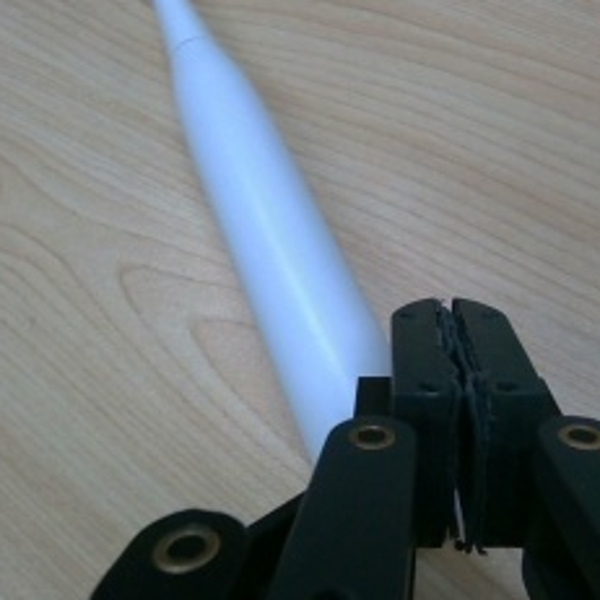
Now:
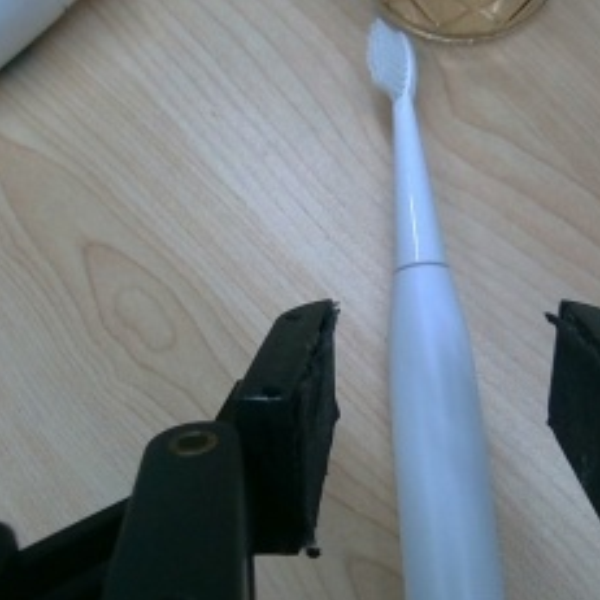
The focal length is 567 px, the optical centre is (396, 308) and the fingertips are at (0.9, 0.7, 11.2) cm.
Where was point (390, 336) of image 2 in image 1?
[177, 104]
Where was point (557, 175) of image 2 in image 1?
out of view
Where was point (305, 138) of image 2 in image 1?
[111, 11]
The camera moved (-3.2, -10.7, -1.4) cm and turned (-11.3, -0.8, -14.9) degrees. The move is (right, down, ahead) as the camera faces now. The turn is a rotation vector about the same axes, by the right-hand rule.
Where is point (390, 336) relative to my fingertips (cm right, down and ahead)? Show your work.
In image 1: (177, 104)
Lens distortion: small
Corrected for the turn = (177, 104) rotated by (11.3, 0.8, 14.9) degrees = (244, -88)
Disparity in y = -88 - 336 = -424 px
Pixels from centre = -88 - 308 = -396 px
Depth = (focal length · move down - pixels from centre · move ahead) / disparity = (567 · (-10.7) - (-396) · (-1.4)) / (-424) = (-6066.9 - 554.4) / (-424) = -6621.3 / (-424) = 15.6 cm
Right of the camera = (x - centre x) · depth / focal length = (390 - 396) · 15.6 / 567 = -0.2 cm
Down from the camera = (y - centre y) · depth / focal length = (336 - 308) · 15.6 / 567 = 0.8 cm
From the fingertips = (right, down, depth) - fingertips = (-0.2, 0.8, 15.6) - (0.9, 0.7, 11.2) = (-1.1, 0.1, 4.4) cm
Between the fingers? no
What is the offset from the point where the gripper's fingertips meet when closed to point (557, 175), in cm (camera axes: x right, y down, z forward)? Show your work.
In image 1: out of view, so can't triangulate
Estimated depth ≈ 18.3 cm
Right of the camera = (x - centre x) · depth / focal length = (557 - 396) · 18.3 / 567 = 5.2 cm
Down from the camera = (y - centre y) · depth / focal length = (175 - 308) · 18.3 / 567 = -4.3 cm
From the fingertips = (right, down, depth) - fingertips = (5.2, -4.3, 18.3) - (0.9, 0.7, 11.2) = (4.3, -5.0, 7.1) cm
Between the fingers? no
